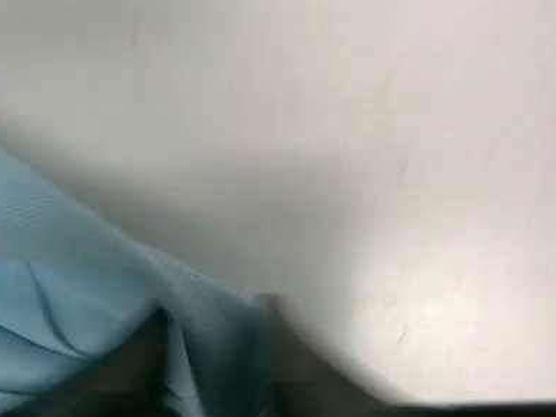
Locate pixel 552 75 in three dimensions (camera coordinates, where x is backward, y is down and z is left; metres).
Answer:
(-0.236, -0.053, -0.110)

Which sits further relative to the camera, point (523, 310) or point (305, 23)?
point (523, 310)

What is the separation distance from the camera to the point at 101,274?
0.644 ft

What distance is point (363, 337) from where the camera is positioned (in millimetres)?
262

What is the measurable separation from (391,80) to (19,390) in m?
0.193

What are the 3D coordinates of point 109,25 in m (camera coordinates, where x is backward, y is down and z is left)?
(-0.229, -0.075, 0.069)

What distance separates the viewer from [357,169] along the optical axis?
0.245 metres

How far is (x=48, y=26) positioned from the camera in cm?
22.9

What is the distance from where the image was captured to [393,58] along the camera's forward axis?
23.4cm

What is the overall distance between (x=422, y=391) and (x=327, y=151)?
168 mm

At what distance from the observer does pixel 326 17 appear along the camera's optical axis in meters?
0.230

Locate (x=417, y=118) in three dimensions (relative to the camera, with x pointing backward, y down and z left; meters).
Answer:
(-0.240, -0.037, -0.057)

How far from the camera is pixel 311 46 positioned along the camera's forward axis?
0.232 m

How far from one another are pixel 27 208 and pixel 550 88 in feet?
0.680

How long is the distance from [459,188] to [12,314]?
188 mm

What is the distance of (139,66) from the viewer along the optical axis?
0.233m

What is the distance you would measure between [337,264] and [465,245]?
56mm

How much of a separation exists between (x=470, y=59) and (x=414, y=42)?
0.024 metres

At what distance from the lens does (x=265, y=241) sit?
9.93 inches

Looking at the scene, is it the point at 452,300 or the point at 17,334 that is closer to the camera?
the point at 17,334
